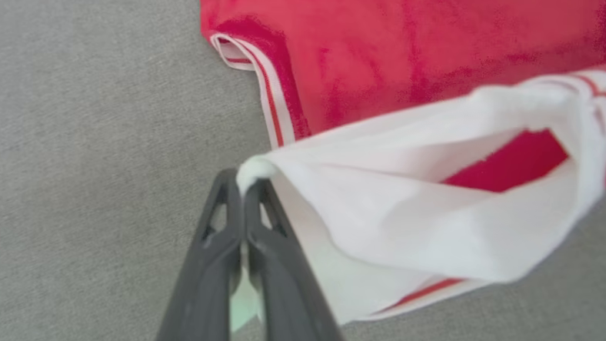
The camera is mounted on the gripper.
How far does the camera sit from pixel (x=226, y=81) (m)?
0.27m
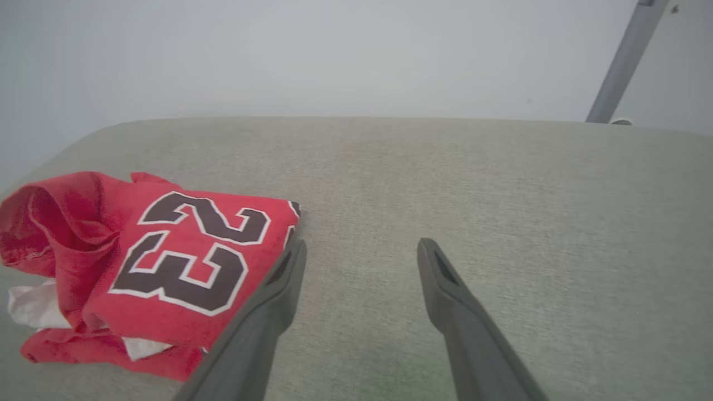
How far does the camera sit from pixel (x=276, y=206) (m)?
0.23m
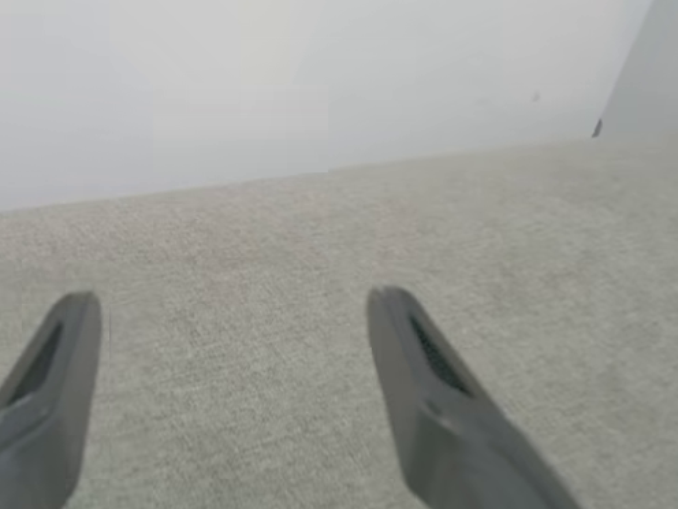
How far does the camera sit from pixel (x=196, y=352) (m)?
0.20m
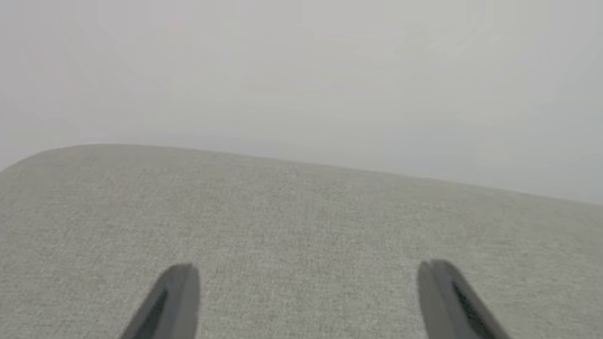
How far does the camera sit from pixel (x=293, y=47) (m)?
0.55m
